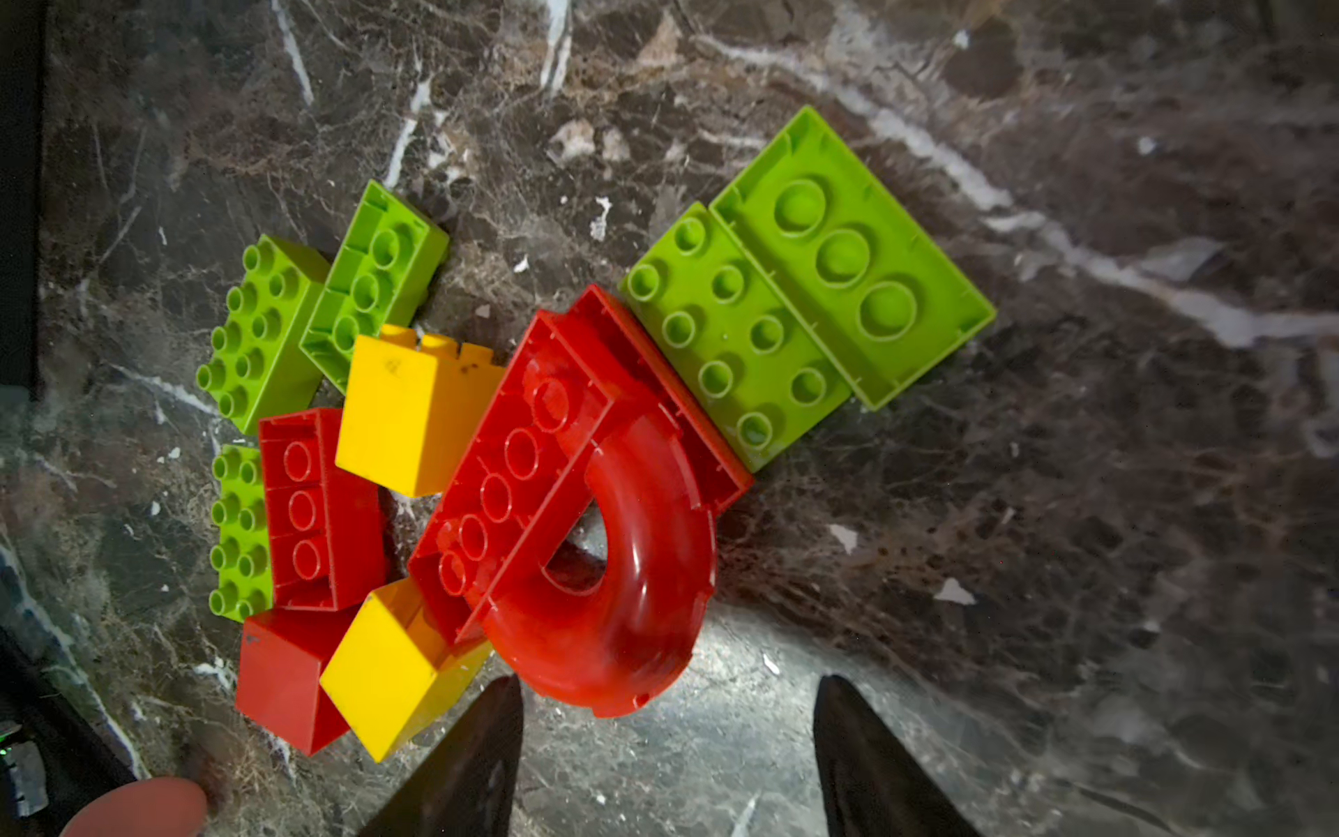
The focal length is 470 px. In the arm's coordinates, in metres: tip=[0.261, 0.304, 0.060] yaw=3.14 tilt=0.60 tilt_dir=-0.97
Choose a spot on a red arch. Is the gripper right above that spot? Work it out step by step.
Red arch: at (623, 579)
Spot straight below the gripper: (687, 662)
Offset right in the image ≈ -0.013 m
Offset up in the image ≈ 0.019 m
Image right, in the arm's axes = (cos(yaw), sin(yaw)) = (cos(3.14), sin(3.14)) = (-1.000, 0.002)
Image up, in the arm's axes = (-sin(yaw), cos(yaw)) = (-0.002, -1.000)
Move = offset right * image right + offset up * image up = -0.013 * (-1.000, 0.002) + 0.019 * (-0.002, -1.000) = (0.013, -0.019) m
New position = tip + move = (0.261, 0.304) + (0.013, -0.019) = (0.274, 0.285) m
Length of the move = sqrt(0.013^2 + (-0.019)^2) = 0.023 m
Lined up (within 0.02 m)? 0.023 >= 0.02, so no
